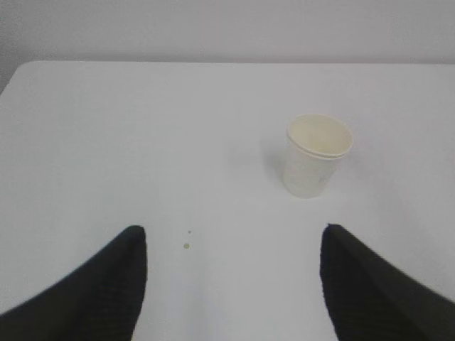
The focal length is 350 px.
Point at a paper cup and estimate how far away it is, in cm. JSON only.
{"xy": [320, 140], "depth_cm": 43.4}
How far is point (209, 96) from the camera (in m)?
0.58
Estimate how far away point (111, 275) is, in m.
0.09
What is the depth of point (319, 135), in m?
0.43
